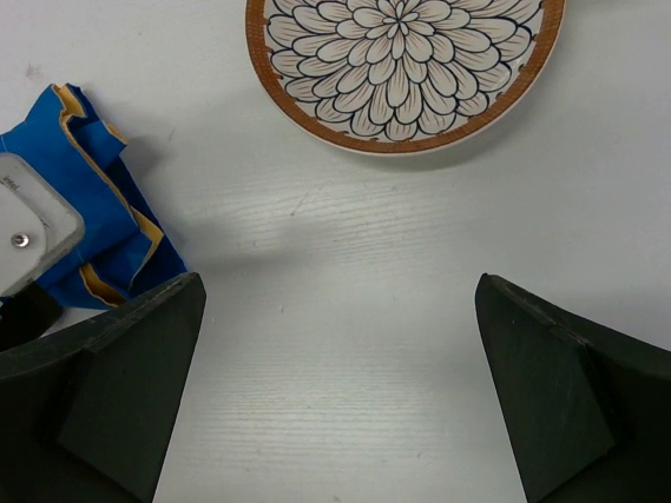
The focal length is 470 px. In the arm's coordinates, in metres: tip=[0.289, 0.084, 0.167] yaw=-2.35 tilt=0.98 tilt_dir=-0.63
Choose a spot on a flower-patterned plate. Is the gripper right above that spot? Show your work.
Flower-patterned plate: at (394, 44)
Spot straight below the gripper: (395, 276)
Offset right in the image ≈ 0.004 m
Offset up in the image ≈ 0.160 m
Image right, in the arm's axes = (cos(yaw), sin(yaw)) = (cos(-2.35), sin(-2.35)) = (-0.703, -0.711)
Image up, in the arm's axes = (-sin(yaw), cos(yaw)) = (0.711, -0.703)
Move = offset right · image right + offset up · image up = 0.004 · (-0.703, -0.711) + 0.160 · (0.711, -0.703) = (0.111, -0.115) m
New position = tip + move = (0.289, 0.084) + (0.111, -0.115) = (0.400, -0.031) m
Distance to move = √(0.111² + (-0.115)²) = 0.160 m
Lined up (within 0.02 m)? 0.160 ≥ 0.02, so no
